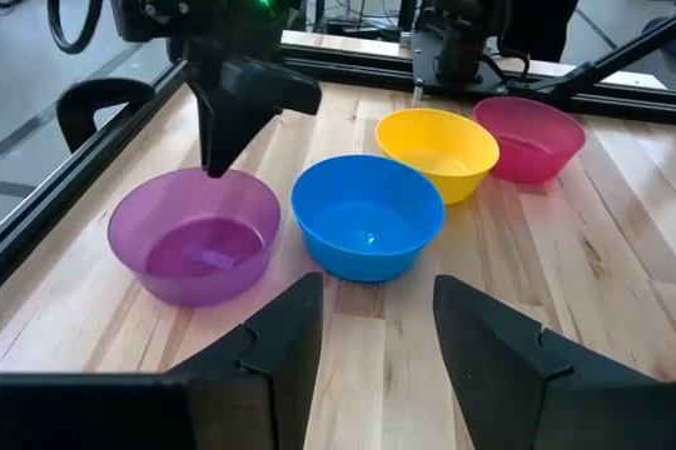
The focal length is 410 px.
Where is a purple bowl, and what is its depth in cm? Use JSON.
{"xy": [194, 223], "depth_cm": 35.0}
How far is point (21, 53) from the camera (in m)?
2.481
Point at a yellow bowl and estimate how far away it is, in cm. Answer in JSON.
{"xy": [427, 138], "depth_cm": 44.9}
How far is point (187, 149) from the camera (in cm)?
44.0
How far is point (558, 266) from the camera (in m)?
0.350
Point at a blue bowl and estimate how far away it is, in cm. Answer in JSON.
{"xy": [369, 210], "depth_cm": 37.4}
